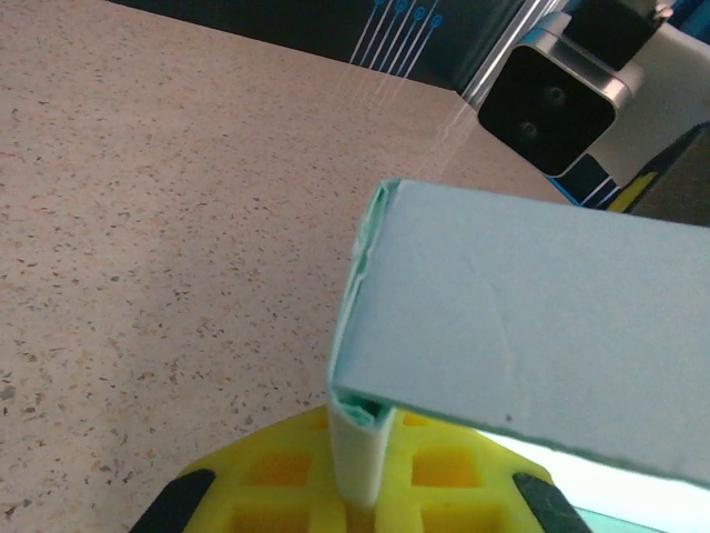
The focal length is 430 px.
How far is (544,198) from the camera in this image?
56.9 centimetres

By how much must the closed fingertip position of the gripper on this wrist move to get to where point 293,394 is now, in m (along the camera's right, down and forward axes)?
(-0.030, 0.026, 0.108)

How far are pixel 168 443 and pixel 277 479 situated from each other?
0.11 metres

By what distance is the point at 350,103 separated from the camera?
474mm

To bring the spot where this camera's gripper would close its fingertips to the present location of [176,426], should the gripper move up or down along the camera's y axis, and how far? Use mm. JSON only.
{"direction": "down", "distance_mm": 29}

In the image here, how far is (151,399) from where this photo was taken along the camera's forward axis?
170mm

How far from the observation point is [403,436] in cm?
7.3

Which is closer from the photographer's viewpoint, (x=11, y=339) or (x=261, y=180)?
(x=11, y=339)

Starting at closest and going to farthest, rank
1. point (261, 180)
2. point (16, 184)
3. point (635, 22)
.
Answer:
point (635, 22), point (16, 184), point (261, 180)

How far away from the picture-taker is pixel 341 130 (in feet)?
1.37

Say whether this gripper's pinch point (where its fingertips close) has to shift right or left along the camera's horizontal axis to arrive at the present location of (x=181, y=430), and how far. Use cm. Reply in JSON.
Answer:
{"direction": "left", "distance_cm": 6.9}

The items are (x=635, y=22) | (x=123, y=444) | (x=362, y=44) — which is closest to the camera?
(x=635, y=22)

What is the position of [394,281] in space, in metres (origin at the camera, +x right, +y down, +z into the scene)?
(0.005, 0.002, 0.056)

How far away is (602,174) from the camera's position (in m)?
0.63

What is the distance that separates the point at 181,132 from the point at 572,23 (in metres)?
0.25

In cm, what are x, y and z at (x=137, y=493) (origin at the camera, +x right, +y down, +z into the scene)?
(-7.5, 7.8, 14.7)

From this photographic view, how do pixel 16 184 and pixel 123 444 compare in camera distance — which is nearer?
pixel 123 444

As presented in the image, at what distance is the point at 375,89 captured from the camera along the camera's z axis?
1.797 ft

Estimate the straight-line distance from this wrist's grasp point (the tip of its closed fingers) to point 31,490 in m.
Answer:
0.12

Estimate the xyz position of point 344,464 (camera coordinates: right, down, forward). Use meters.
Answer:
(-0.001, 0.024, 0.053)

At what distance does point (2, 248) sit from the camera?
0.599 ft

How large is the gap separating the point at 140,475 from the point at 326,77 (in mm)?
451

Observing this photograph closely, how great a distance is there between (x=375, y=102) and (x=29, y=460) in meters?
0.47

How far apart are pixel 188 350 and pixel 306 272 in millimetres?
89

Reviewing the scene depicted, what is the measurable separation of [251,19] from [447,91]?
0.36 m

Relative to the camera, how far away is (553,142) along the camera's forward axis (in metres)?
0.16

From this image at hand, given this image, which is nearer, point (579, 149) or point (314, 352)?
point (579, 149)
